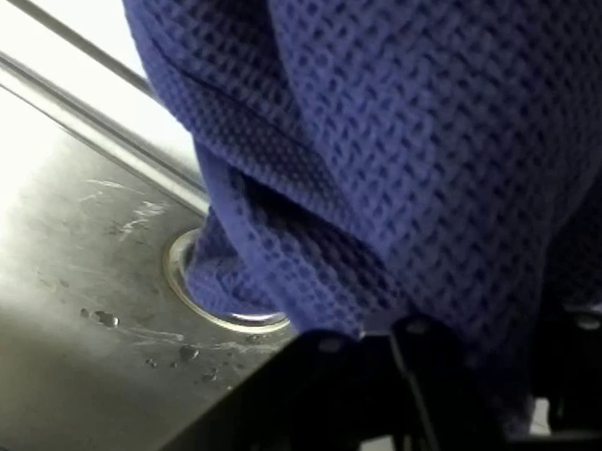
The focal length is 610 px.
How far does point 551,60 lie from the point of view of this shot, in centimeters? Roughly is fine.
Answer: Around 12 centimeters.
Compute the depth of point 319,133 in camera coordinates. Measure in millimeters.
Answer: Around 140 millimeters.
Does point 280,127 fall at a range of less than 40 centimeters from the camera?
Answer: Yes.
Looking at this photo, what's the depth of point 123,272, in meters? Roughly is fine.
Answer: Around 0.53 meters.
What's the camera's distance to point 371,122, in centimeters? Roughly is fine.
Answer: Around 13 centimeters.
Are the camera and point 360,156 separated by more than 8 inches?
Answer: No.
